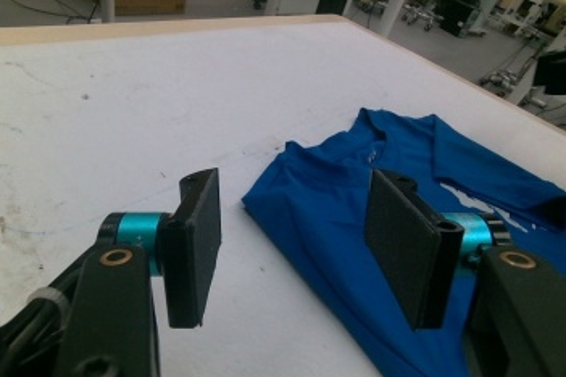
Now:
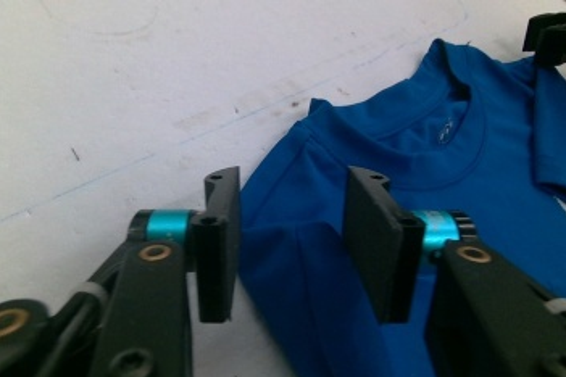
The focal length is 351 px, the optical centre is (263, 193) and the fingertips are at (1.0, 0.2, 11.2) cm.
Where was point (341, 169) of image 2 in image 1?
[307, 177]
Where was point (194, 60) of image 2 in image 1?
[216, 129]
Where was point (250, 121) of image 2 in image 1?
[252, 157]
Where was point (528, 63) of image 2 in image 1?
[426, 117]
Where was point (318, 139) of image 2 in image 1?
[291, 160]
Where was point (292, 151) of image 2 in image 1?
[277, 167]
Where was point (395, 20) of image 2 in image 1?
[336, 100]
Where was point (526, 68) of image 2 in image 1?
[427, 121]
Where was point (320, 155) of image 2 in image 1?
[293, 168]
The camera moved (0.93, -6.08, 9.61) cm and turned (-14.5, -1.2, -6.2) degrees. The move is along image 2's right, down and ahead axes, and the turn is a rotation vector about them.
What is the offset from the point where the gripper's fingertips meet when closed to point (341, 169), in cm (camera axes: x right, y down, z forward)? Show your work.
In image 1: (307, 177)
Lens distortion: small
Corrected for the turn = (307, 177) rotated by (14.5, 1.2, 6.2) degrees = (323, 91)
Disparity in y = 91 - 169 = -78 px
Pixels from centre = 91 - 193 = -102 px
Depth = (focal length × move down - pixels from centre × move ahead) / disparity = (351 × (-6.08) - (-102) × 9.61) / (-78) = (-2134.08 - (-980.22)) / (-78) = -1153.86 / (-78) = 14.8 cm
Right of the camera = (x - centre x) × depth / focal length = (341 - 263) × 14.8 / 351 = 3.3 cm
Down from the camera = (y - centre y) × depth / focal length = (169 - 193) × 14.8 / 351 = -1.0 cm
Offset = (right, down, depth) - fingertips = (3.3, -1.0, 14.8) - (1.0, 0.2, 11.2) = (2.3, -1.2, 3.6) cm
Between the fingers? no
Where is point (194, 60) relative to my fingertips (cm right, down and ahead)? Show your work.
In image 1: (216, 129)
Lens distortion: small
Corrected for the turn = (216, 129) rotated by (14.5, 1.2, 6.2) degrees = (233, 26)
Disparity in x = 233 - 194 = 39 px
Pixels from centre = 233 - 263 = -30 px
Depth = (focal length × move right - pixels from centre × move ahead) / disparity = (351 × 0.93 - (-30) × 9.61) / 39 = (326.43 - (-288.3)) / 39 = 614.73 / 39 = 15.8 cm
Right of the camera = (x - centre x) × depth / focal length = (194 - 263) × 15.8 / 351 = -3.1 cm
Down from the camera = (y - centre y) × depth / focal length = (60 - 193) × 15.8 / 351 = -6.0 cm
Offset = (right, down, depth) - fingertips = (-3.1, -6.0, 15.8) - (1.0, 0.2, 11.2) = (-4.1, -6.2, 4.6) cm
Between the fingers? no
